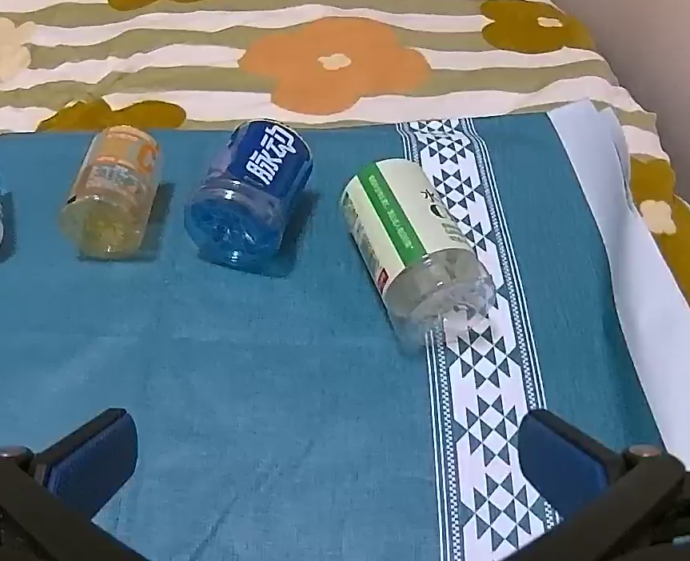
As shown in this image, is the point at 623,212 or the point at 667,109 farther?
the point at 667,109

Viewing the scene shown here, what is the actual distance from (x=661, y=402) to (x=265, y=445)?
0.720 ft

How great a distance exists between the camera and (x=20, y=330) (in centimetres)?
35.6

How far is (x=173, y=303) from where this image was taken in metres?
0.374

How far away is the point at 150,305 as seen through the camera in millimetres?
373

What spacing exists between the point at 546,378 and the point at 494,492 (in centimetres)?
8.3

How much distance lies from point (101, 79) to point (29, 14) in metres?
0.354

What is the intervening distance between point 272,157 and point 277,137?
0.019 metres

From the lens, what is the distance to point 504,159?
1.554 ft

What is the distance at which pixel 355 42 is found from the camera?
913mm

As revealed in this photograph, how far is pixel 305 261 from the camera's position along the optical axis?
39.9cm

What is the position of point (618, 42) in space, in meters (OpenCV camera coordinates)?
(0.567, -0.487, 1.068)

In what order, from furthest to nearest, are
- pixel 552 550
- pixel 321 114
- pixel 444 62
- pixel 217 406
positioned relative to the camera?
1. pixel 444 62
2. pixel 321 114
3. pixel 217 406
4. pixel 552 550

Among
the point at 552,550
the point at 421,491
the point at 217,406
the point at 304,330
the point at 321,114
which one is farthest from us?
the point at 321,114

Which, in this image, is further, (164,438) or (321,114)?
(321,114)

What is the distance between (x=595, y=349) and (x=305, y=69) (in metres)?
0.665

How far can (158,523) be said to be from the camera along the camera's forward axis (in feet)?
0.936

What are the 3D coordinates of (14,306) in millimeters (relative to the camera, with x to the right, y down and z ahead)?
(-227, 18, 367)

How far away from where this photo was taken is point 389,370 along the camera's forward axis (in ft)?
1.148

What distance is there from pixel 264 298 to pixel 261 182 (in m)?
0.074

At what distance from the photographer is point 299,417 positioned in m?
0.329

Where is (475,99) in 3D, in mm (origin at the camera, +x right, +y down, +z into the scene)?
(189, -259, 817)

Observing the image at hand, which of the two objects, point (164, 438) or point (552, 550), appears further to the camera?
point (164, 438)
